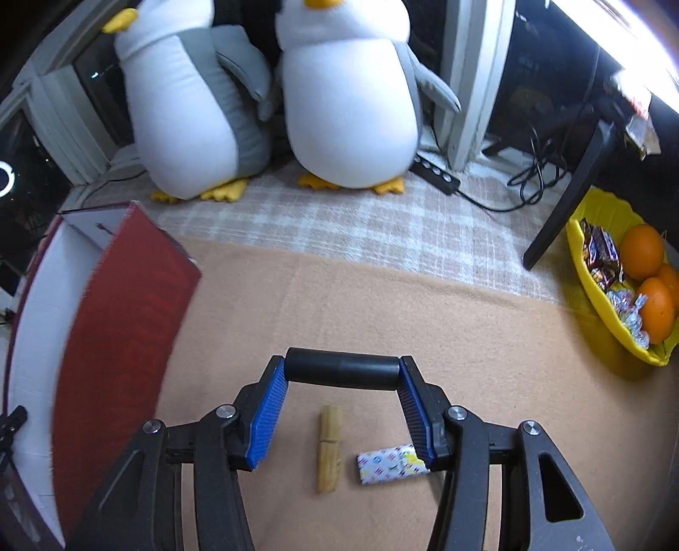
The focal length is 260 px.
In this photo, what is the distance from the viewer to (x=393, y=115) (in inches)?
6.62

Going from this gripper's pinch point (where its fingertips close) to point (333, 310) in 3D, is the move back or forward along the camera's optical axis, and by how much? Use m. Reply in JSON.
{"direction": "forward", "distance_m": 0.066}

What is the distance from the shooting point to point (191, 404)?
16.9 cm

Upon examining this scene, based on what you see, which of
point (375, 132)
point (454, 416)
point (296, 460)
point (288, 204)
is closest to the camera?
point (454, 416)

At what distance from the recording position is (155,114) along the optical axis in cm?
15.8

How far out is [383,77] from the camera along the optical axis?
142mm

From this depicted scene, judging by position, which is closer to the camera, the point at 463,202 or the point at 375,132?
the point at 375,132

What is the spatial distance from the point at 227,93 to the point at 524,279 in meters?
0.323

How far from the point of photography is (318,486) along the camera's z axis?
134 mm

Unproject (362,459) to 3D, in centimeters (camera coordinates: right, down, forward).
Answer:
(1.4, 10.4, 14.1)

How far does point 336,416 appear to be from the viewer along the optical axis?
0.503 feet

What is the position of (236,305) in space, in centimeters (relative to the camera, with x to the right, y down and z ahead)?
(-8.5, 0.9, 20.3)

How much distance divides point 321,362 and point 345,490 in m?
0.106

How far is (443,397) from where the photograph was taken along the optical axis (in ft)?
0.278

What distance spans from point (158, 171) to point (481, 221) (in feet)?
1.125

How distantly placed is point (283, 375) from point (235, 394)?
0.087 meters

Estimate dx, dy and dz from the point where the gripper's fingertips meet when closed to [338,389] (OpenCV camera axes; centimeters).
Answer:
(-0.3, 2.8, 4.2)

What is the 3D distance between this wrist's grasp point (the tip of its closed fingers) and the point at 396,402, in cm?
6.2

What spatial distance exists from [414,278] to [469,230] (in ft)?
0.263

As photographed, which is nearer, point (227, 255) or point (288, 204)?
point (227, 255)

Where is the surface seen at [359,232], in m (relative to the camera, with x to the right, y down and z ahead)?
(0.016, -0.055, 0.226)

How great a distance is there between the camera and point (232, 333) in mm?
193

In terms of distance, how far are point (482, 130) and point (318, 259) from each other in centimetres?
23.0

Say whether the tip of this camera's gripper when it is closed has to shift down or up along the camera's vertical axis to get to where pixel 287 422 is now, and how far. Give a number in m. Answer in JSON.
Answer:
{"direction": "down", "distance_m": 0.052}

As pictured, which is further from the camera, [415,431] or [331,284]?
[331,284]

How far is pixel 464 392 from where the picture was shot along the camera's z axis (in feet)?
0.531

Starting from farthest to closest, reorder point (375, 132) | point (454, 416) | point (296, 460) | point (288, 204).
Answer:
point (288, 204) > point (375, 132) > point (296, 460) > point (454, 416)
